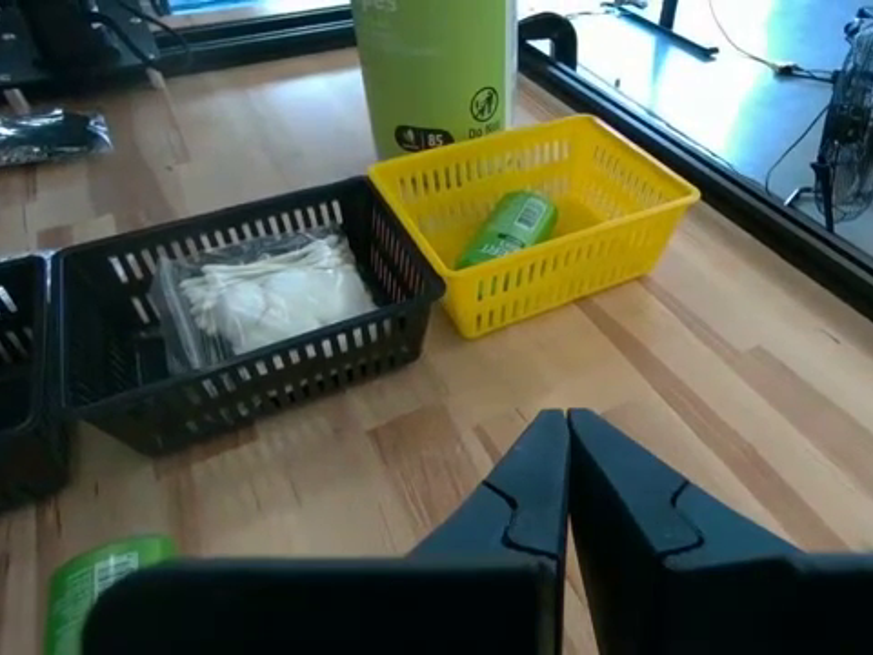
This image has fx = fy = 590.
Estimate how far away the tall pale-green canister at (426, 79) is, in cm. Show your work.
Actual size ≈ 9.8 cm
Edge pixels: (364, 79), (513, 79)
Size in pixels = 513 − 364 = 149 px
Depth = focal length × actual size ÷ size in pixels = 590 × 9.8 ÷ 149 = 38.8 cm
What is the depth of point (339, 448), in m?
0.27
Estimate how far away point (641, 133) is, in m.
0.46
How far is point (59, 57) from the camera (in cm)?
50.5
